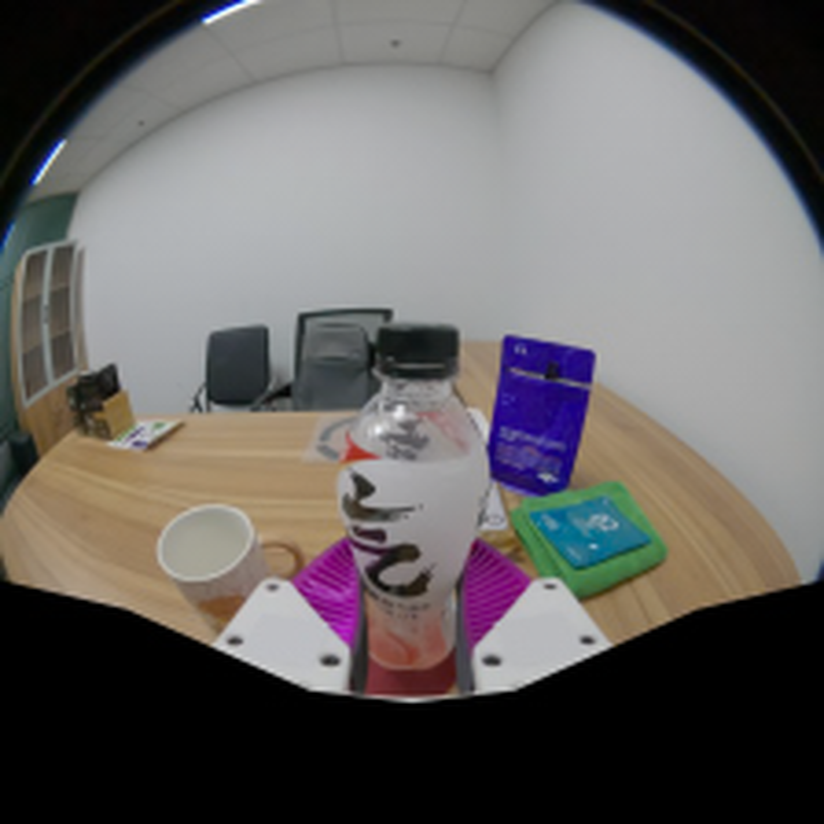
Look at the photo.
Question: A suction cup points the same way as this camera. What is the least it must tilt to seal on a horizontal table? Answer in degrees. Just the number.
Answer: 67

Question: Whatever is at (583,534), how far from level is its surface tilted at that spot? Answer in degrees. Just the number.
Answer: 4

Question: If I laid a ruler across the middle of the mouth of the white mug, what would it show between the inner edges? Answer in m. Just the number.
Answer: 0.09

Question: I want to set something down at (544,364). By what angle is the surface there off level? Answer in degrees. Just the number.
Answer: 85

